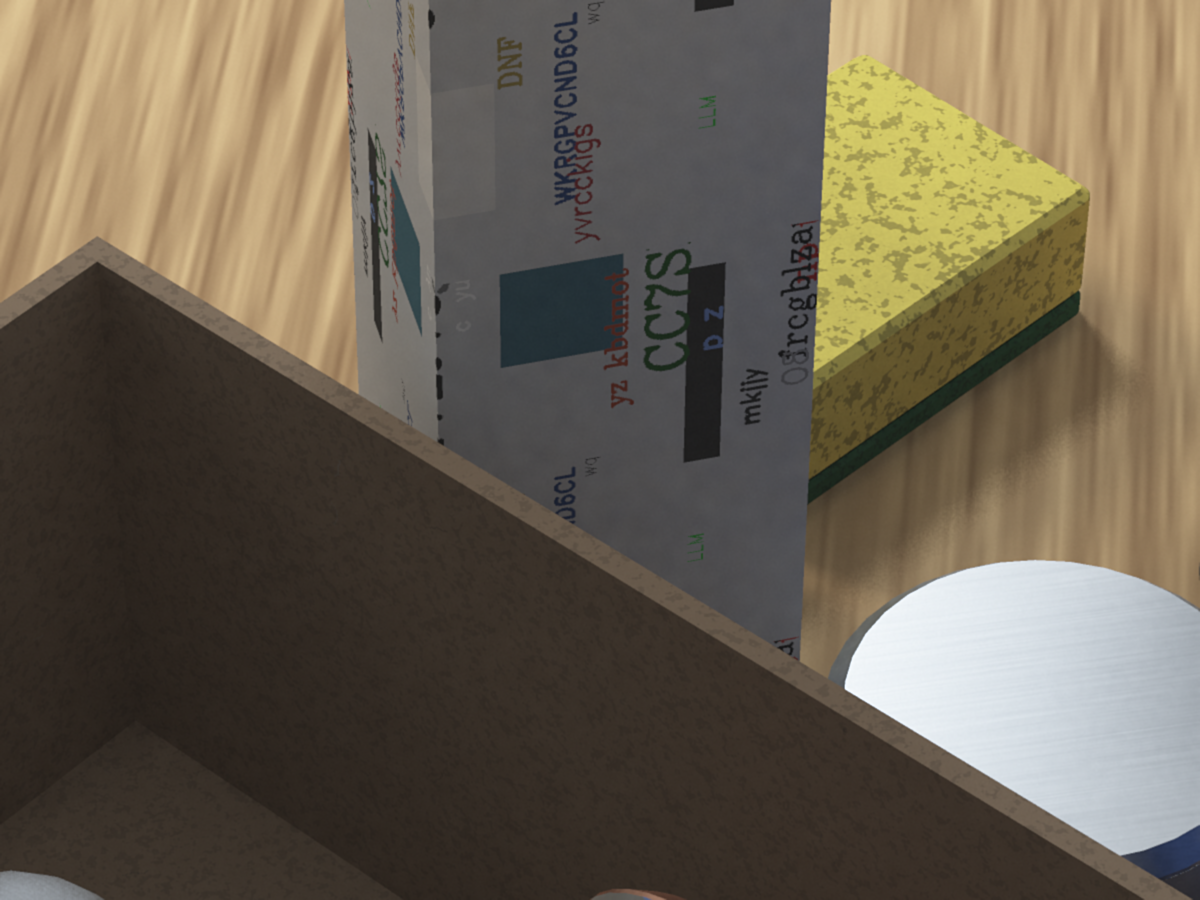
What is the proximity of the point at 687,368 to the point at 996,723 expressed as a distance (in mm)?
97

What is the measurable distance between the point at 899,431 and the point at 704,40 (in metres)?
0.212

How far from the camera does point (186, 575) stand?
35.97 inches

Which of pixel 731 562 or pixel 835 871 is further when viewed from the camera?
pixel 731 562

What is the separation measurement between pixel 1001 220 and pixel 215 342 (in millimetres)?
216

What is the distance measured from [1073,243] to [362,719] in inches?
8.42

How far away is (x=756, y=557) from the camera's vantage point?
905mm

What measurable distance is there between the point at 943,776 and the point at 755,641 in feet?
0.137

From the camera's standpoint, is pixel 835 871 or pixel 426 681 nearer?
pixel 835 871

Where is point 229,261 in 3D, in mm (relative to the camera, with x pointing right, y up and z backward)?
(-79, 40, -1060)

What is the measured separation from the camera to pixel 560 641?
0.841 m

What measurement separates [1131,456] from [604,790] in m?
0.202

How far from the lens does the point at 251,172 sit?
1.081m

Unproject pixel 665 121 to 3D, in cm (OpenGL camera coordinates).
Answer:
(1.1, 5.5, -82.9)

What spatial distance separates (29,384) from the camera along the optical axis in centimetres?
87.8

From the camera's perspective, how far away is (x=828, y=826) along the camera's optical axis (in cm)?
81.6

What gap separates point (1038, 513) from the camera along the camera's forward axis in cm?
100.4

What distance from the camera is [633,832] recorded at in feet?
2.812

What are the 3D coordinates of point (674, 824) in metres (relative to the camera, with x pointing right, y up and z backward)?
(0.013, -0.064, -0.847)

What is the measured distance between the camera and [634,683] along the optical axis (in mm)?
832
